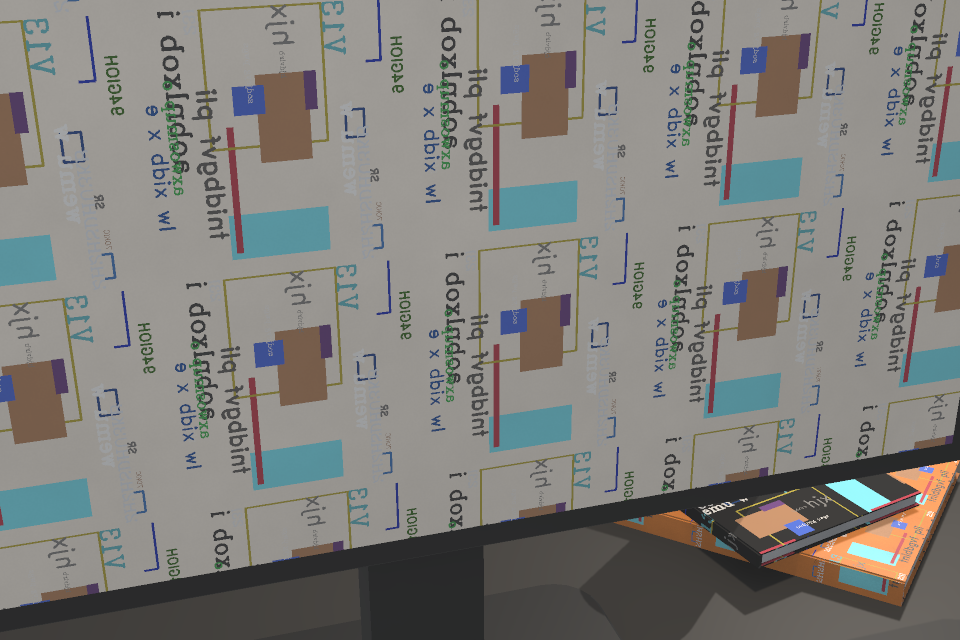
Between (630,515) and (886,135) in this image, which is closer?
(886,135)

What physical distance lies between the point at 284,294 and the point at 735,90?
20.4 centimetres

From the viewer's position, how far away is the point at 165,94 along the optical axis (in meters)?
0.47

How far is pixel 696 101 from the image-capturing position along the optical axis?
1.746ft

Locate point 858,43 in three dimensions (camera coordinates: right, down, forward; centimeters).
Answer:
(16.0, -11.7, 54.4)

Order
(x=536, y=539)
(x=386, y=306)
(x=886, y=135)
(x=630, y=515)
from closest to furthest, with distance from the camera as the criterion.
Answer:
1. (x=386, y=306)
2. (x=886, y=135)
3. (x=630, y=515)
4. (x=536, y=539)

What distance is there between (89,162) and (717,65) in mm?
251

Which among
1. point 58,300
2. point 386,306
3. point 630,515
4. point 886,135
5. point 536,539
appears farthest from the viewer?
point 536,539

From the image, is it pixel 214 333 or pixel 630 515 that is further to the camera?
pixel 630 515

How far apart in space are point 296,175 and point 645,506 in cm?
23.5

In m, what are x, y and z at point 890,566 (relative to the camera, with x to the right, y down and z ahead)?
(0.230, 0.138, 0.723)

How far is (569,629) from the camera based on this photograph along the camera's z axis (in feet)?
2.24

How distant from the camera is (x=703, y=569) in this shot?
2.458ft

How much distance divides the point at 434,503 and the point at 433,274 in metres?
0.11

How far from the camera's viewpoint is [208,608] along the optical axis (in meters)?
0.72

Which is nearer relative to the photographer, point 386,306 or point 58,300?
point 58,300

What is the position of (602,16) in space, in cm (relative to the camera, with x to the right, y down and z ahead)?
(4.8, -11.9, 50.6)

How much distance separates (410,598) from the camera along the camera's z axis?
0.60 meters

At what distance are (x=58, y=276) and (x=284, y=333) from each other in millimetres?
90

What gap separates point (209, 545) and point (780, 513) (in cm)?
35.9

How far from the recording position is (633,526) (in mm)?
788

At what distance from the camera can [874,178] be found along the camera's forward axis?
573 millimetres

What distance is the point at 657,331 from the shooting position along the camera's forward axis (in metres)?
0.57
